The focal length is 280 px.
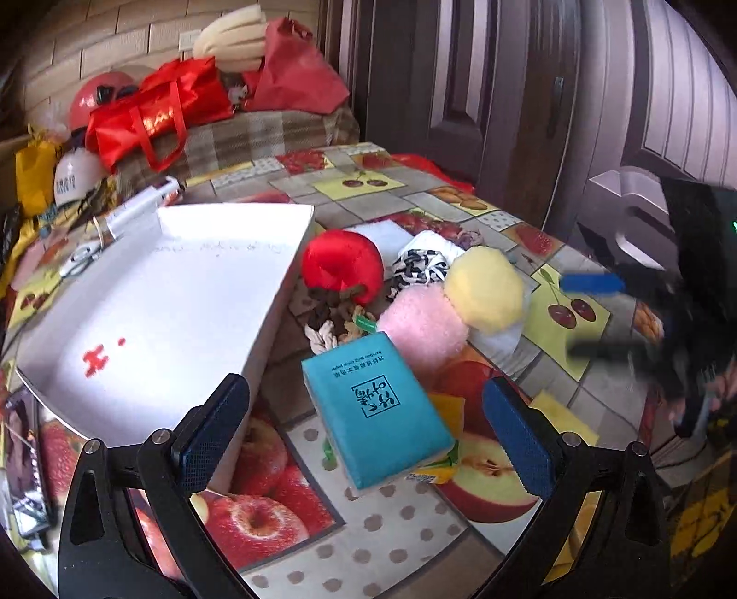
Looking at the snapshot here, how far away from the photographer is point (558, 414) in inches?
6.05

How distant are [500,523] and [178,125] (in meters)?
0.823

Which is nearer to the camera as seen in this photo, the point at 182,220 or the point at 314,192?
the point at 182,220

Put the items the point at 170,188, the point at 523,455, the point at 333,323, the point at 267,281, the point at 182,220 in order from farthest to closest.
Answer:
the point at 170,188 → the point at 182,220 → the point at 267,281 → the point at 333,323 → the point at 523,455

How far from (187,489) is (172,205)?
0.478 m

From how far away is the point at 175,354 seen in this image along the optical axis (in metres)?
0.188

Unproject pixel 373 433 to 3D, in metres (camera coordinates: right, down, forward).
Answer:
(0.004, 0.056, 0.111)

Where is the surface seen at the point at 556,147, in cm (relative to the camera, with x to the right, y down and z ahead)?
(39.4, -31.8, 42.2)

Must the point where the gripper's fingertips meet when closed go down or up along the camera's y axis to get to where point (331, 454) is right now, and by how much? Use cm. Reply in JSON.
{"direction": "down", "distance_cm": 5.5}

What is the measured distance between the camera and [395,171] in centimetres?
56.3

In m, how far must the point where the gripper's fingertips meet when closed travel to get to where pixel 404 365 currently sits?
0.021

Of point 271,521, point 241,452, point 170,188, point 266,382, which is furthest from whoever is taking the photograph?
point 170,188

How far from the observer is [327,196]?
0.442 m

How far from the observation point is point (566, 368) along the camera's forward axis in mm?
204

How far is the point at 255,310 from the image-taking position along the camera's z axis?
23.3 centimetres

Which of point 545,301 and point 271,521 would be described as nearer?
point 271,521

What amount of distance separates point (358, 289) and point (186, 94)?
69.3 centimetres

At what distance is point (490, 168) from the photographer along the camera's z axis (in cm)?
68.6

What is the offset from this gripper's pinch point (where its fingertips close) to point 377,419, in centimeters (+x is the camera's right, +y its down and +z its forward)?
(0.6, 1.6, -1.5)

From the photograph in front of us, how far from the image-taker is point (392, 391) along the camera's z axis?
12.6cm

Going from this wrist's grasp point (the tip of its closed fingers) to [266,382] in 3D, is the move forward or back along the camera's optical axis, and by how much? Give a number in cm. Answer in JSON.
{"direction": "forward", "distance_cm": 5.4}

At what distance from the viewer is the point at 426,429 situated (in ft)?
0.372

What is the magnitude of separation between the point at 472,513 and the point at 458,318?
0.429 ft

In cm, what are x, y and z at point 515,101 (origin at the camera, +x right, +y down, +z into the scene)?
(38.8, -51.7, 51.9)

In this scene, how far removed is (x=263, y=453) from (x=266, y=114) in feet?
2.607

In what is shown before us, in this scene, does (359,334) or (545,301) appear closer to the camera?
(359,334)

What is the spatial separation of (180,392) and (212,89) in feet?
2.452
